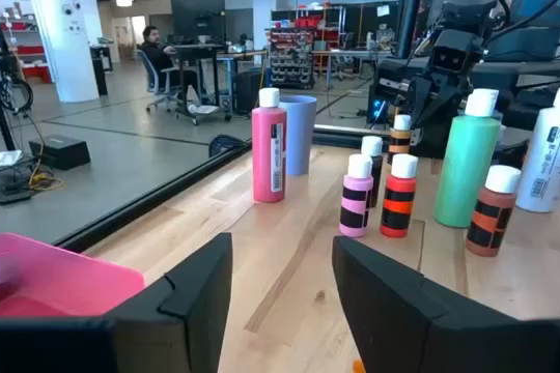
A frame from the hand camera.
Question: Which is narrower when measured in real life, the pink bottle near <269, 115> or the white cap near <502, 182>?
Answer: the white cap

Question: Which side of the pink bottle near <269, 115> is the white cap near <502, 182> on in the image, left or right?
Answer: right

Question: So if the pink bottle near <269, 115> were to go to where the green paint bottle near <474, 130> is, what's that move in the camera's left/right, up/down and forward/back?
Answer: right 9.1 inches, down 1.2 inches and back 2.6 inches

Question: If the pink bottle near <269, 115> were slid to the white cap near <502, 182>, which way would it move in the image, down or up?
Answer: down

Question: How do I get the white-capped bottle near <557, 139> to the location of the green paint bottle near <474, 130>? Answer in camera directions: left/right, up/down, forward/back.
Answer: left 5.1 inches, up 0.2 inches and back 1.5 inches

